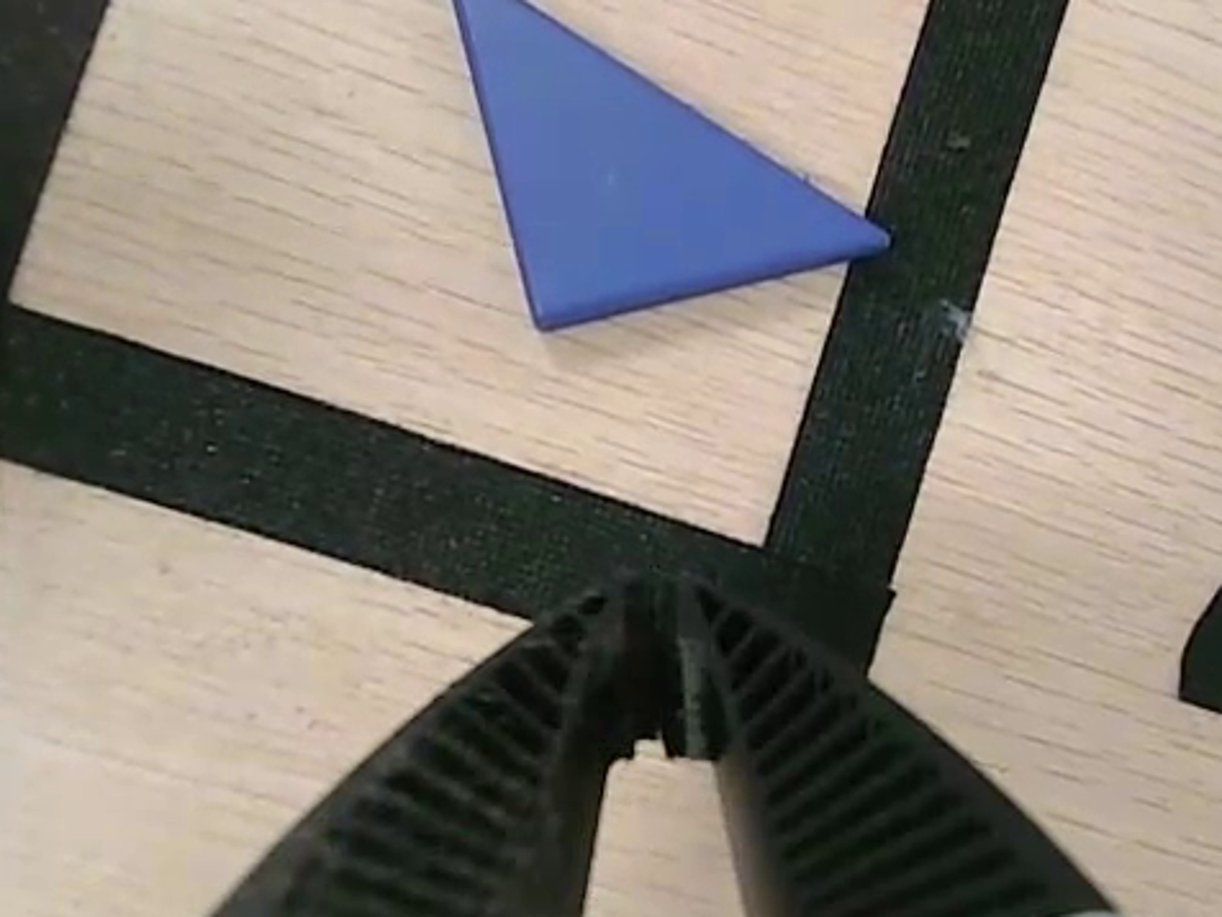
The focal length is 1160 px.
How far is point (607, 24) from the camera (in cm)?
15.6
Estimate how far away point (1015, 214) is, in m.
0.163
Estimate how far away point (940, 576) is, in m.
0.161
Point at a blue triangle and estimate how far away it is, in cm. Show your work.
Position in the image: (622, 178)
Edge pixels: (531, 312), (671, 93)
Apparent span = √((671 − 531)² + (312 − 93)²) = 260 px
Real span ≈ 3.3 cm
Distance = focal length × real span / apparent span = 1160 × 3.3 / 260 = 14.7 cm
